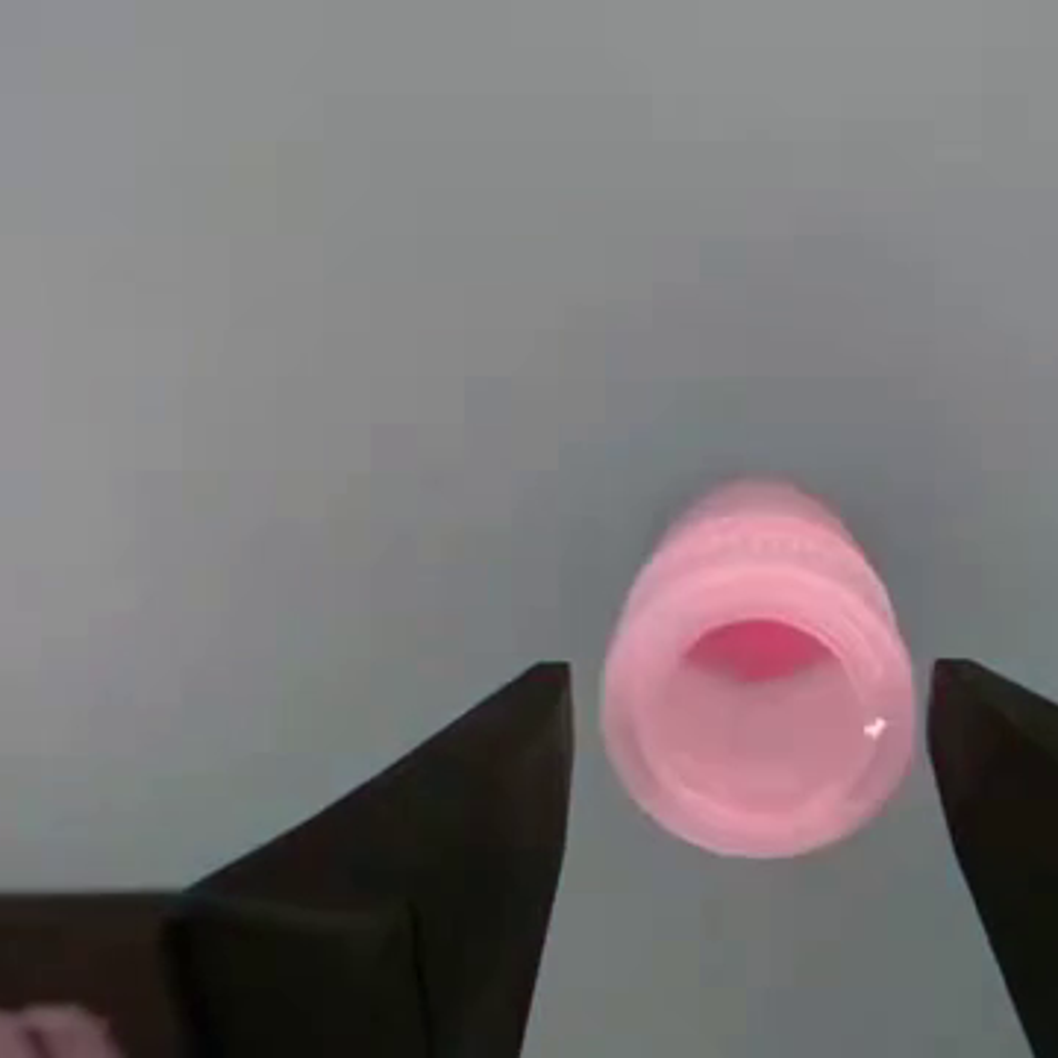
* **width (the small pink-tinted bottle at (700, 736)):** 3.0 cm
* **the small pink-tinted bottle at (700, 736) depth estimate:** 9.8 cm
